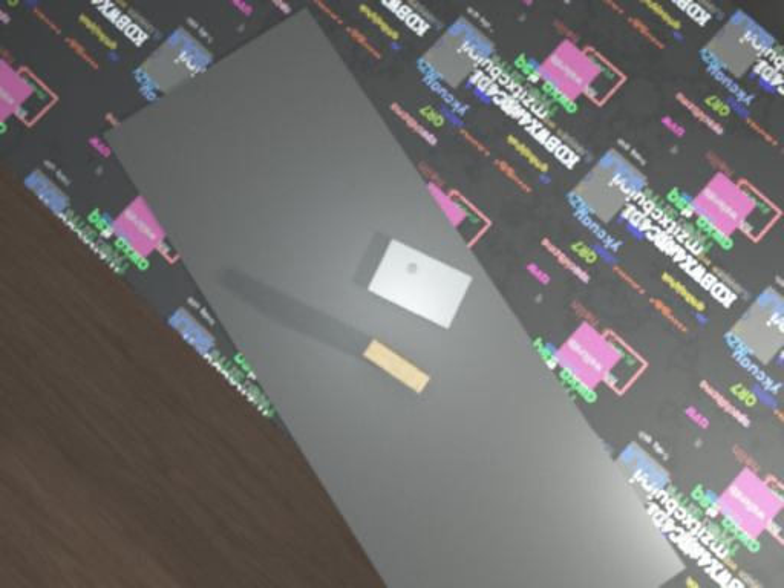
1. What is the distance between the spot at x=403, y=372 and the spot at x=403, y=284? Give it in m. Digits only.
0.091
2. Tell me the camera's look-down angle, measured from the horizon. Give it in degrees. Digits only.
85
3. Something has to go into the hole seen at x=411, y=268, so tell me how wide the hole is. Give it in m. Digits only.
0.010
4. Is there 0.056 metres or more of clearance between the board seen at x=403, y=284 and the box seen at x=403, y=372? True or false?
false
